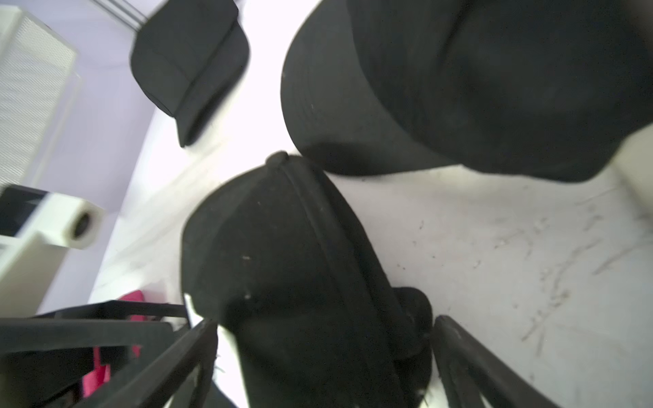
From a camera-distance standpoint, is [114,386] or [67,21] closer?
[114,386]

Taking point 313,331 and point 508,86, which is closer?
point 508,86

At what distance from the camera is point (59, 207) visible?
0.153m

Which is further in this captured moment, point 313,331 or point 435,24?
point 313,331

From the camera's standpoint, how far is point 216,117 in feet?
1.042

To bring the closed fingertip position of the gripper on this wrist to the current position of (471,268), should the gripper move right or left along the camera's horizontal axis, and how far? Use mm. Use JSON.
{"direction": "right", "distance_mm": 72}

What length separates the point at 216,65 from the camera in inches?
12.40

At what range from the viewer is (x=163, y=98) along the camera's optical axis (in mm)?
359

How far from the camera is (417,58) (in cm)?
7.8

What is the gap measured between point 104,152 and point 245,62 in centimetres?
41.5

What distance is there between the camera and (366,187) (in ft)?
0.514

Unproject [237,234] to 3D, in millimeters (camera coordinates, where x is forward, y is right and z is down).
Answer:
(119, -44, 17)

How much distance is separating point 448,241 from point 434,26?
9.2 centimetres

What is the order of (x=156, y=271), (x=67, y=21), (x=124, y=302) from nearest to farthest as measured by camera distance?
(x=124, y=302) < (x=156, y=271) < (x=67, y=21)

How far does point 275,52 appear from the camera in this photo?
0.886ft

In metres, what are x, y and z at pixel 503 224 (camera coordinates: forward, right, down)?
(0.108, 0.086, 0.011)

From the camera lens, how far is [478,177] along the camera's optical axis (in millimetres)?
119

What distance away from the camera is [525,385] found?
2.37 inches

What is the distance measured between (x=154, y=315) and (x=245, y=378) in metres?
0.149

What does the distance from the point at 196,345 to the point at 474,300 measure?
0.391 ft

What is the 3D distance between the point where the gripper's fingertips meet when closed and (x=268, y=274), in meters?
0.032

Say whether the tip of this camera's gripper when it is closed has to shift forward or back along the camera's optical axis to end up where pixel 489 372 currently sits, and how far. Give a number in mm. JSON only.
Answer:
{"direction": "back", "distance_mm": 30}

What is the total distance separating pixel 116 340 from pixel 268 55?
28.3cm

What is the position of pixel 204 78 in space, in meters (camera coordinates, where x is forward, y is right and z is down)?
(0.322, -0.166, -0.159)

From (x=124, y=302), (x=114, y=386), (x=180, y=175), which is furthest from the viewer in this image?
(x=180, y=175)

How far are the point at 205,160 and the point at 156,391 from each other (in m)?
0.283

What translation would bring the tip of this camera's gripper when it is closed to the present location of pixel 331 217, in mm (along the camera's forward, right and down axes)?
(4, 3, -43)
